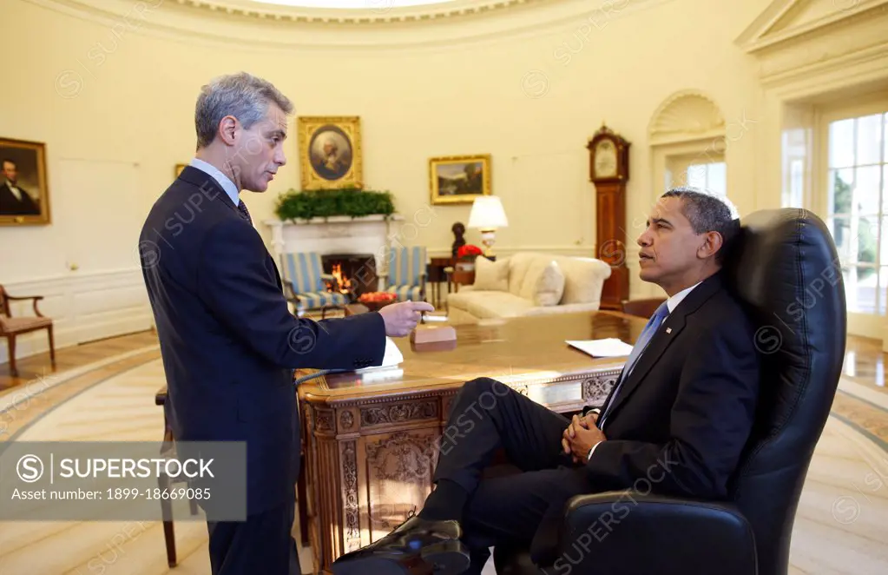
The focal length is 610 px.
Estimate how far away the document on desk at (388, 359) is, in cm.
269.1
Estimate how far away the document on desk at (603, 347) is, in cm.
280.5
